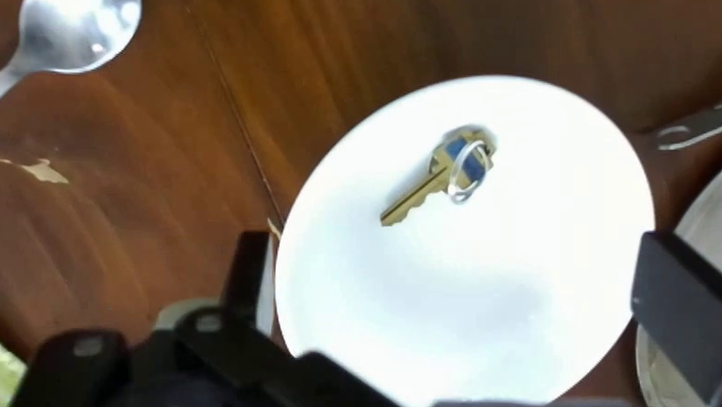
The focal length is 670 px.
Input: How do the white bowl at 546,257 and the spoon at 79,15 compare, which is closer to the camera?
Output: The spoon
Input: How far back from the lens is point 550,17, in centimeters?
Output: 24.5 centimeters
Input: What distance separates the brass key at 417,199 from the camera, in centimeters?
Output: 24.8 centimeters
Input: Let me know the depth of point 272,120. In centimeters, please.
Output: 23.5 centimeters
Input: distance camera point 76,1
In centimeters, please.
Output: 19.7 centimeters
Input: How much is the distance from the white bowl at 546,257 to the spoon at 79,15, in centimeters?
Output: 18.8 centimeters
